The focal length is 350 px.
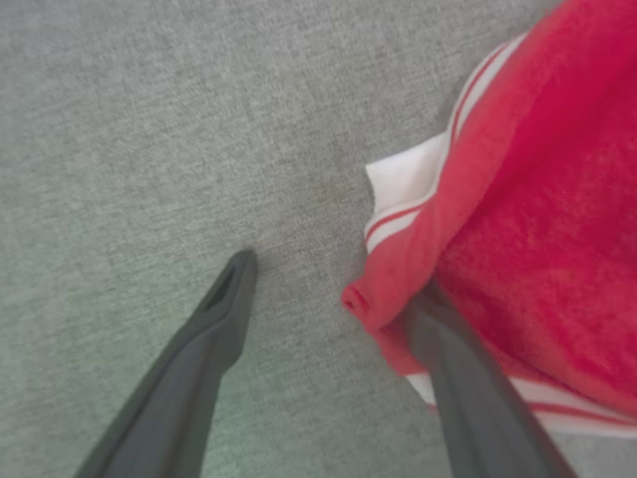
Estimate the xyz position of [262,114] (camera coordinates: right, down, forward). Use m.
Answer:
(-0.016, -0.036, 0.100)

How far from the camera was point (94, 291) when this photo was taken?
10.3 centimetres

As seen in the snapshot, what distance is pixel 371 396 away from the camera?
9.9 cm

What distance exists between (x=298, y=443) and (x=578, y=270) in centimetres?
9.5

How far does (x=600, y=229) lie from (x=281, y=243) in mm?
93

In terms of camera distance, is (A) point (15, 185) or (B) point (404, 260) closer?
(B) point (404, 260)

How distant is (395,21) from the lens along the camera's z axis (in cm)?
9.8

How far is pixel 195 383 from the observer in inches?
2.63

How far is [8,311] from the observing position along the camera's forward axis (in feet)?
0.343

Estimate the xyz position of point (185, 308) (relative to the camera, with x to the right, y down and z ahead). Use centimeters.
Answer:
(-3.8, 2.0, 10.1)

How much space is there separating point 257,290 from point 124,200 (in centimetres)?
4.6

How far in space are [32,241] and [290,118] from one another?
84 mm

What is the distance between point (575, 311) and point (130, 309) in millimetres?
128

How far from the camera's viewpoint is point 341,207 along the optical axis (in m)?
0.098

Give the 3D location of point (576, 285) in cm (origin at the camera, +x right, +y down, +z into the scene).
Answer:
(7.5, 1.4, 9.4)

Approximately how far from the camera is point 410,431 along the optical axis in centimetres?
9.9

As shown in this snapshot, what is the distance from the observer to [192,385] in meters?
0.066

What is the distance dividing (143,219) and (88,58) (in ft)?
0.169

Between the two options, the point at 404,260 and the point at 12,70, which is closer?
the point at 404,260

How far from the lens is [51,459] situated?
105 mm
